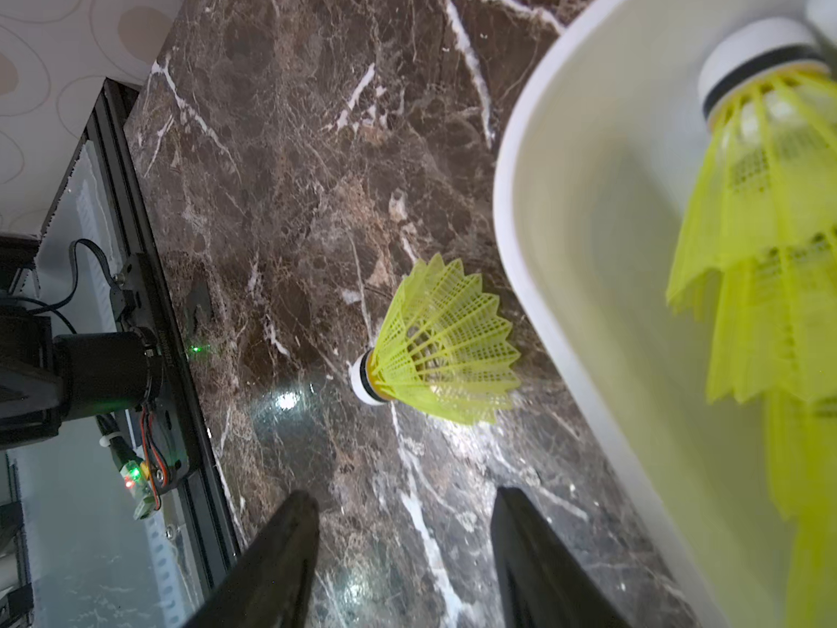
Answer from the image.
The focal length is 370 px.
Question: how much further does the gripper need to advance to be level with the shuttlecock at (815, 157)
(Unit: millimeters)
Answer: 32 millimeters

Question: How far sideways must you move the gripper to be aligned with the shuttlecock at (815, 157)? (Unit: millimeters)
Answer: Right by 98 millimeters

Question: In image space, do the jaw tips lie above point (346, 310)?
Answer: No

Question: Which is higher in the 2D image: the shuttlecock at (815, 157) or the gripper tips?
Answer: The shuttlecock at (815, 157)

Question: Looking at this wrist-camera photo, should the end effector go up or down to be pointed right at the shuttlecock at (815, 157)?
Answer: Up

